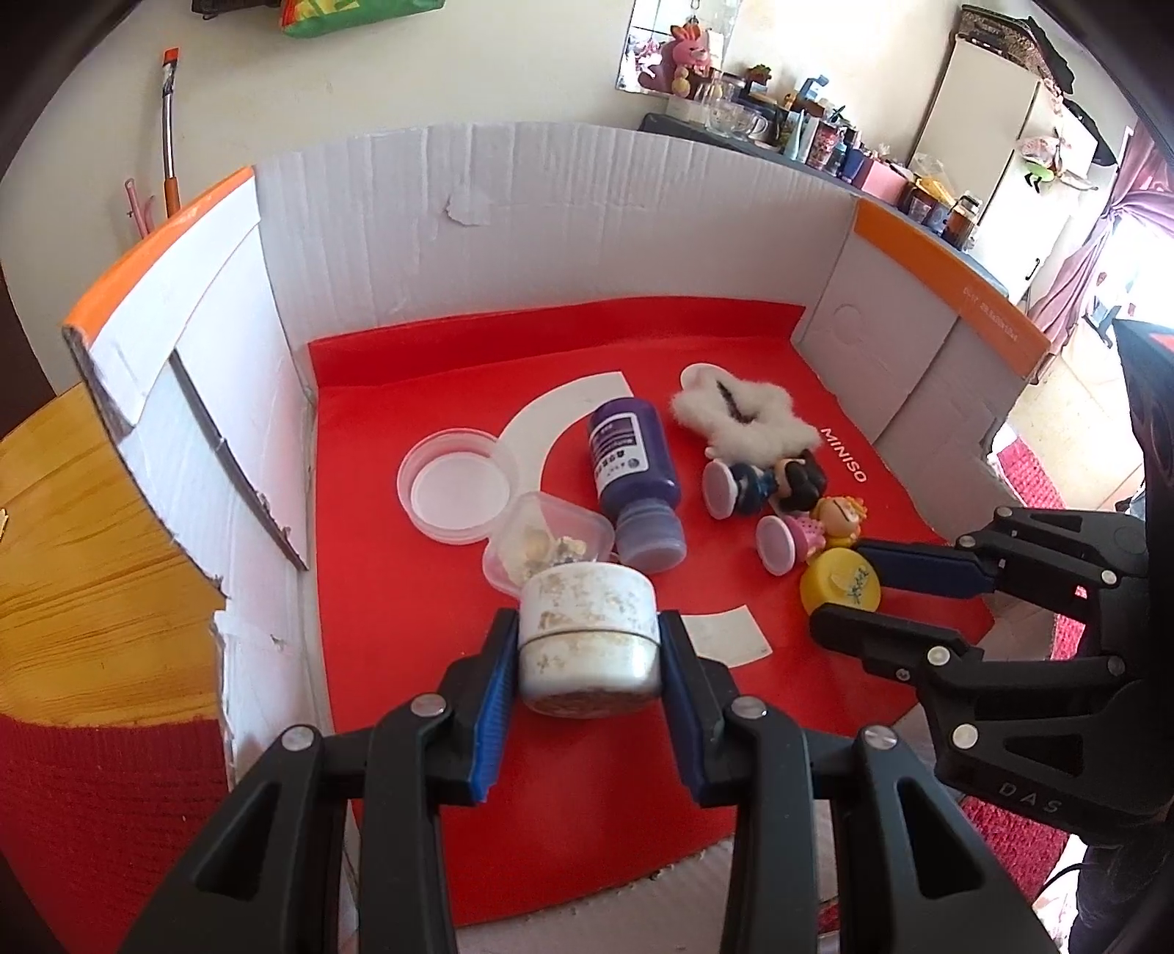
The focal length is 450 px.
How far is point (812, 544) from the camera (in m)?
0.146
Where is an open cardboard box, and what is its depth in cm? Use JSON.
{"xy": [515, 214], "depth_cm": 14.3}
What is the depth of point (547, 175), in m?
0.134
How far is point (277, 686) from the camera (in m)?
0.086
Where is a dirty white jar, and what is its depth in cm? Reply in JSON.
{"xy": [587, 633], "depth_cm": 9.6}
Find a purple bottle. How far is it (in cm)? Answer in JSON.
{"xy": [635, 481], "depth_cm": 13.5}
